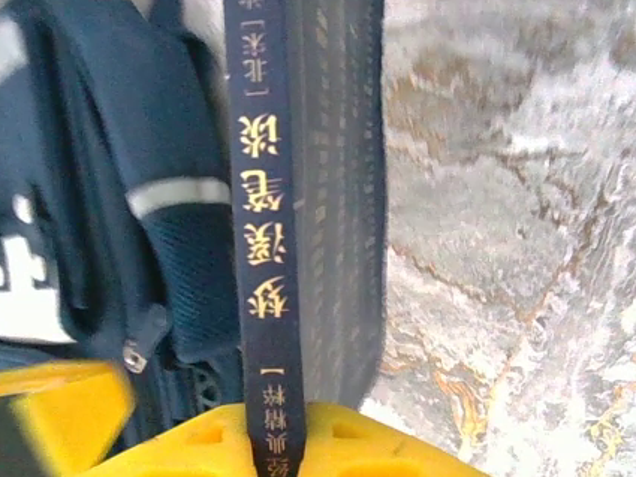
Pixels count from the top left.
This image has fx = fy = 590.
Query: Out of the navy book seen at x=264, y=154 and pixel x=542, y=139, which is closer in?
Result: The navy book seen at x=264, y=154
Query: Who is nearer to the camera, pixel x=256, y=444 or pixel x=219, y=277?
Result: Pixel x=256, y=444
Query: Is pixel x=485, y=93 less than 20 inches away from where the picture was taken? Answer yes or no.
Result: Yes
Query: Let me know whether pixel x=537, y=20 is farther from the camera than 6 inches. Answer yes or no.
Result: Yes
